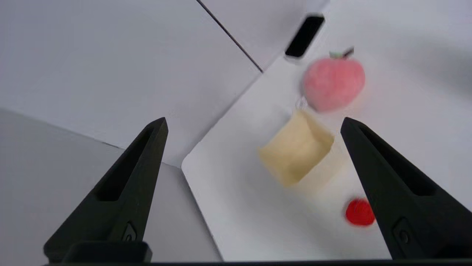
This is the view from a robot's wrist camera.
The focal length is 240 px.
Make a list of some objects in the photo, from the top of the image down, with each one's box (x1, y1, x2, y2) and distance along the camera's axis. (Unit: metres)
- black rectangular device: [285, 15, 324, 58]; 0.611 m
- pink plush peach: [303, 50, 365, 112]; 0.461 m
- beige sticky note pad: [259, 110, 343, 190]; 0.482 m
- red round object: [346, 198, 375, 226]; 0.404 m

